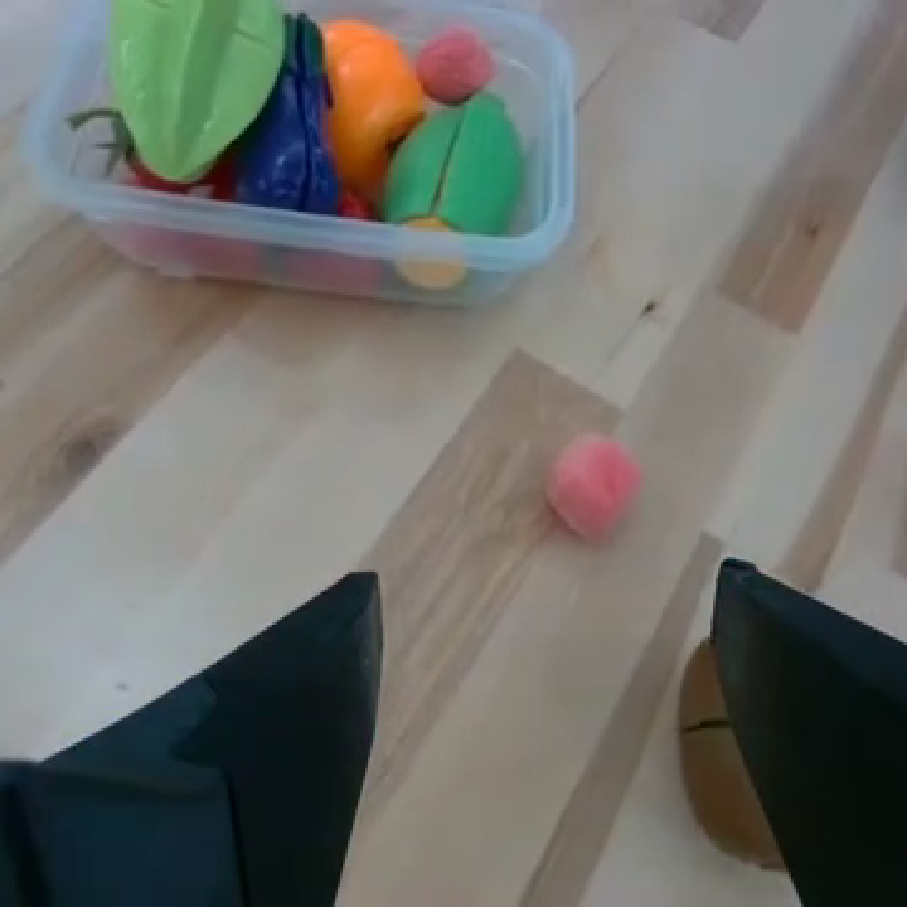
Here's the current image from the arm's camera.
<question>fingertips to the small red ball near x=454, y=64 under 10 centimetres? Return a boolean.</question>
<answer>False</answer>
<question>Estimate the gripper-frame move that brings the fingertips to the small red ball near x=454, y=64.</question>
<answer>Left by 1.5 centimetres / up by 9.1 centimetres / forward by 24.1 centimetres</answer>
